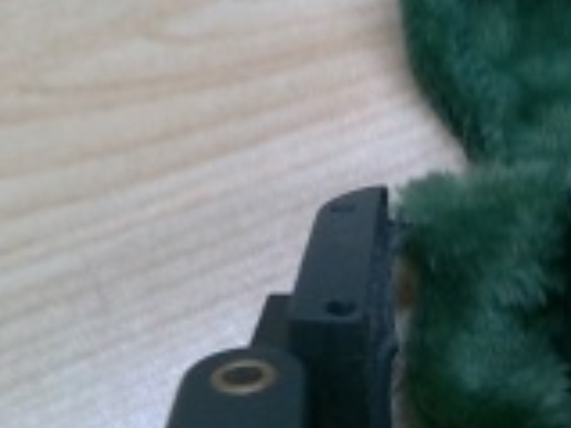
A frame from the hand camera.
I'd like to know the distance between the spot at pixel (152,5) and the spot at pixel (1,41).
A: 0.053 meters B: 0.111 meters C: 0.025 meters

C

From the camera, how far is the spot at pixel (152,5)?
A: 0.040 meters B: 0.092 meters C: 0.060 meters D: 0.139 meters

D

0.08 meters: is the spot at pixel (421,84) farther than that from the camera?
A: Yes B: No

A

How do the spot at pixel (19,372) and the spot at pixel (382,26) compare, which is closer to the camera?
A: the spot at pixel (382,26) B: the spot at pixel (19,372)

B

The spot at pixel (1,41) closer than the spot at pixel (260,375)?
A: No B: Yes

A

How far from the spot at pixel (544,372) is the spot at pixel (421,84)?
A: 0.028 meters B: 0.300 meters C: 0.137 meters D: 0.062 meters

D

